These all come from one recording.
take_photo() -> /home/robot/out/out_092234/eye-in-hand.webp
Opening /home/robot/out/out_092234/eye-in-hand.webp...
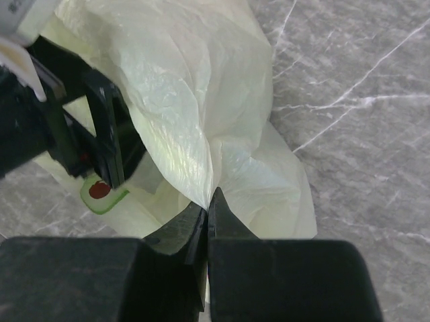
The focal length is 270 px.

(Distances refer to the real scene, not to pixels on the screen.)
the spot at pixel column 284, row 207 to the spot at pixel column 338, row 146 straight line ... 5.8in
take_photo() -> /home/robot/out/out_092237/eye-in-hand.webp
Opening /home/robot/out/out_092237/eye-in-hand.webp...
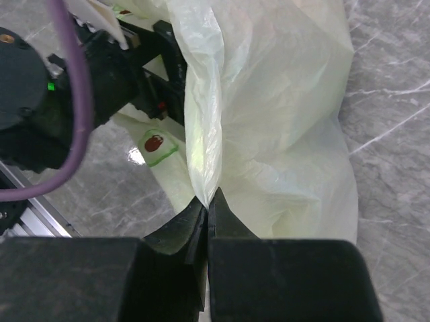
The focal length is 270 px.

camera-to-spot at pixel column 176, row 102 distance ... 9.4in
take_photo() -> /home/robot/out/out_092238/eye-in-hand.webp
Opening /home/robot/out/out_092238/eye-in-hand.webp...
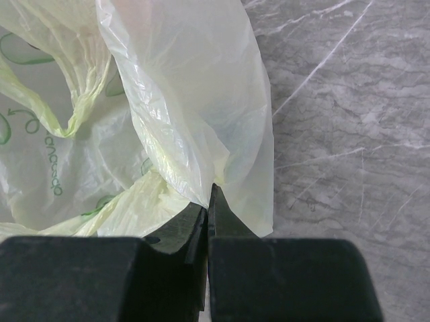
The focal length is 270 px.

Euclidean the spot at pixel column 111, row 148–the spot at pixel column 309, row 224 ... 8.5in
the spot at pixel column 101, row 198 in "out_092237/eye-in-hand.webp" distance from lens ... 14.4in
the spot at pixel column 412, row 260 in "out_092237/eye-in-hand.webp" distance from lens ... 10.8in
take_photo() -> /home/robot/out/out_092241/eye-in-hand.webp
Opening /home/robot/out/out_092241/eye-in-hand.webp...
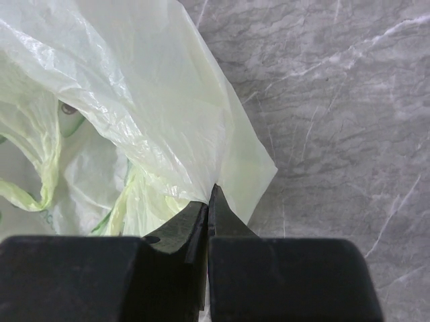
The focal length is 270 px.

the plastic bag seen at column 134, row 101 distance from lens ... 6.2in
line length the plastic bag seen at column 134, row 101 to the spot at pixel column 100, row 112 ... 0.8in
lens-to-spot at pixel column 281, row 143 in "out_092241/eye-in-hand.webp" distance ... 9.4in
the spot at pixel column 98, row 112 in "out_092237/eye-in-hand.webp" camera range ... 8.4in
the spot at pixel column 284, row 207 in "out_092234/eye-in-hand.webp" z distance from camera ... 9.9in
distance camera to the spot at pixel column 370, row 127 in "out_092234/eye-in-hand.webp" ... 13.7in
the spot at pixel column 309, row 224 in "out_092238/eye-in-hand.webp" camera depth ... 9.9in
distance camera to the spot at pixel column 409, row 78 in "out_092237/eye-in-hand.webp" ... 11.5in
